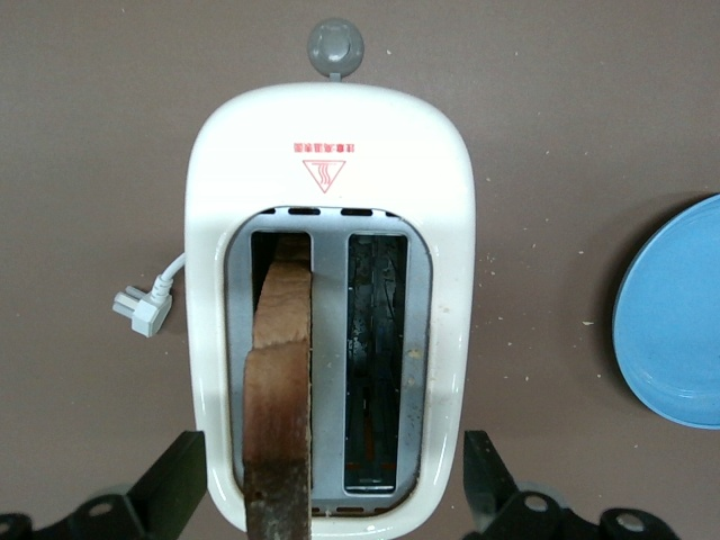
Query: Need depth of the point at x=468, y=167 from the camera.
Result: 18.2 cm
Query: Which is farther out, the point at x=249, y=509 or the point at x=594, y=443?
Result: The point at x=594, y=443
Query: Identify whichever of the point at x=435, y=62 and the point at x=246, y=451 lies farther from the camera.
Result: The point at x=435, y=62
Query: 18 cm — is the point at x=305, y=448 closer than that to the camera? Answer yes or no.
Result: Yes
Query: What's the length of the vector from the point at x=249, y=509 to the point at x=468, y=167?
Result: 14.8 cm
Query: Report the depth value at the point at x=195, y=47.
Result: 31.0 cm
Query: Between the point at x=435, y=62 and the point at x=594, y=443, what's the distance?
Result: 35.0 cm
